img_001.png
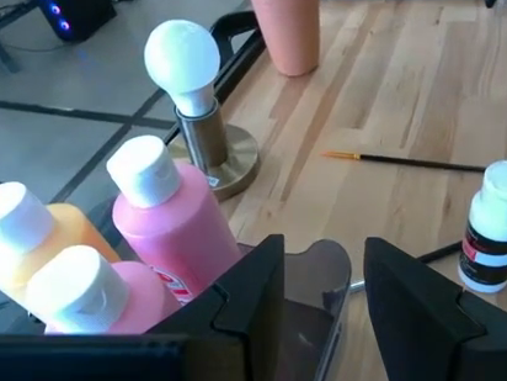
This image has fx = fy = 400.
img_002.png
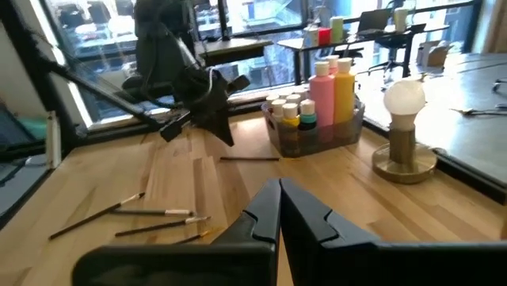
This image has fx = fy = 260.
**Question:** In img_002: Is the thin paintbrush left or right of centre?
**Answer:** Left.

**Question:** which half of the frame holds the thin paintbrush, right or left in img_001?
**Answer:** Right.

